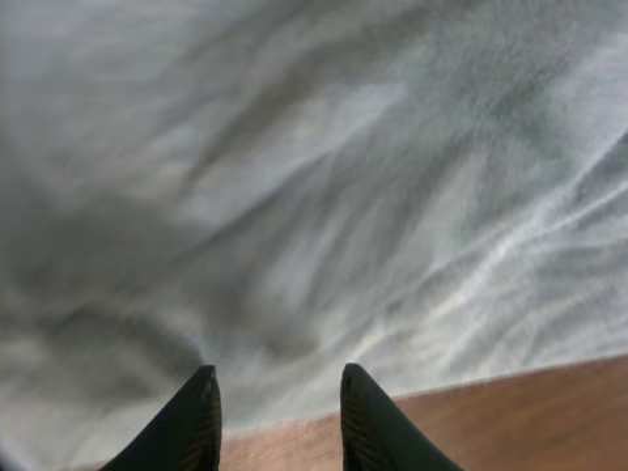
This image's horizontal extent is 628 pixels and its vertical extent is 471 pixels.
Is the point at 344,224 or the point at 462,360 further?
the point at 462,360

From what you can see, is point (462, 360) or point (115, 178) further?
point (462, 360)

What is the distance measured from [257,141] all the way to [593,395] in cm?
13.7

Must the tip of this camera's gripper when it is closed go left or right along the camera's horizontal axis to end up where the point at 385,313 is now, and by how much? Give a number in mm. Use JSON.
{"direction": "right", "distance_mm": 27}

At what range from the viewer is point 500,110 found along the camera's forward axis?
95mm

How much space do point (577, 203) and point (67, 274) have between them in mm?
127

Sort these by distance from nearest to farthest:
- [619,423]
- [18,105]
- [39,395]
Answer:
1. [18,105]
2. [39,395]
3. [619,423]

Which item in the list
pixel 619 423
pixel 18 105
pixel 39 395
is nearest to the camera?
pixel 18 105

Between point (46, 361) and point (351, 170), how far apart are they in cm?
9.6

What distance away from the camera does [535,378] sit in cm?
14.2

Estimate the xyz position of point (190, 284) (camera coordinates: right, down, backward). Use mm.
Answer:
(-33, 13, -111)

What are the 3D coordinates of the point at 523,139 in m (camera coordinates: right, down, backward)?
(0.047, -0.021, -0.098)

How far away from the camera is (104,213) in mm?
98

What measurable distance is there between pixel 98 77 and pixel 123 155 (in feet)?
0.058

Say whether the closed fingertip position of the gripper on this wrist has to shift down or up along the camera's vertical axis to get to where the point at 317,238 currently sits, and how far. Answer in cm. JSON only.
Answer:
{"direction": "up", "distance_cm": 3.3}

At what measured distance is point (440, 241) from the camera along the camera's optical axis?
10.9cm

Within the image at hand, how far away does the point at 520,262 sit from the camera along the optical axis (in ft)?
0.390

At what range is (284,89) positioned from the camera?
0.092 metres

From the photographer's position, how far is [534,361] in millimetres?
130

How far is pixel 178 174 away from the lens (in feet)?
0.314

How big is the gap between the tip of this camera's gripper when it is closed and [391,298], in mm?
40

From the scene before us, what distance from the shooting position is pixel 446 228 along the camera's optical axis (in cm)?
10.7

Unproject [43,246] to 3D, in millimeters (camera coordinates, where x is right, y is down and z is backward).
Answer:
(-66, 3, -99)

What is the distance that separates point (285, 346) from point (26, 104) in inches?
3.54

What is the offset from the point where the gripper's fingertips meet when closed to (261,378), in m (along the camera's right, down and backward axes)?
(-0.008, 0.010, -0.033)

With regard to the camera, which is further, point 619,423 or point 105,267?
point 619,423

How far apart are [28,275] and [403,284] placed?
0.316ft
